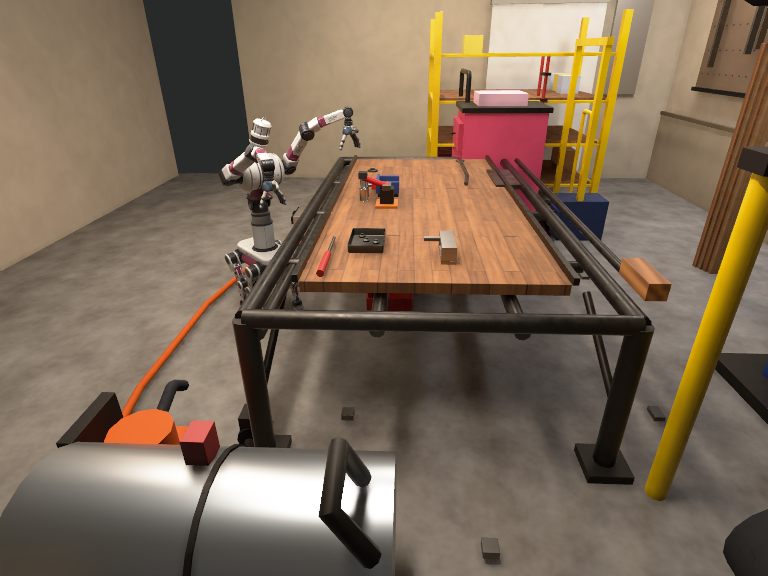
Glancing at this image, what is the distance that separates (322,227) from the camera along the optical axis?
2.946m

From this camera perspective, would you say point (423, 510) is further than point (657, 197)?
No

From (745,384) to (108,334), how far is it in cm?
439.6

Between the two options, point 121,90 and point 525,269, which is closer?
point 525,269

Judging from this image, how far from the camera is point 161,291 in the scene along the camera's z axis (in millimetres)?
4256

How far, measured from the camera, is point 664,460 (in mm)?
2146

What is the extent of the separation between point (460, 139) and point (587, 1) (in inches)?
141.77

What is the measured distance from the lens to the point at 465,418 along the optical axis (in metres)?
2.755

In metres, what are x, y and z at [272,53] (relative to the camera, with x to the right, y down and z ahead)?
(-1.706, -3.588, 7.203)

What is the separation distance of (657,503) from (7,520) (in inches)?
101.86

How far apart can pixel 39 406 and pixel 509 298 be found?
286.5 centimetres

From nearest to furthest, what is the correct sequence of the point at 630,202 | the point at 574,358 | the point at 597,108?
the point at 574,358, the point at 597,108, the point at 630,202

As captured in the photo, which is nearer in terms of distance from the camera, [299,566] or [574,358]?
[299,566]

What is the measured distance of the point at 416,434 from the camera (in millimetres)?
2644

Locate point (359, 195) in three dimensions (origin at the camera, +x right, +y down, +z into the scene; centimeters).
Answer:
(-19.1, -72.1, 366.8)

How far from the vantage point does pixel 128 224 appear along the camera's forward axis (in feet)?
19.444

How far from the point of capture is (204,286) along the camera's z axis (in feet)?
14.235

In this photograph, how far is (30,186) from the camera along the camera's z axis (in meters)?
5.034

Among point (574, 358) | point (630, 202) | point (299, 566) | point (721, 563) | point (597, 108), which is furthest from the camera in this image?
point (630, 202)

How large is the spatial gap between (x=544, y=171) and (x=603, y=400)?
4.391m

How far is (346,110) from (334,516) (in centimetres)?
271.8

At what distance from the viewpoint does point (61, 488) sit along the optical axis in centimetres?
149.7

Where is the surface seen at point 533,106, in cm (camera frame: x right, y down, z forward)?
(153.2, -186.0, 482.5)
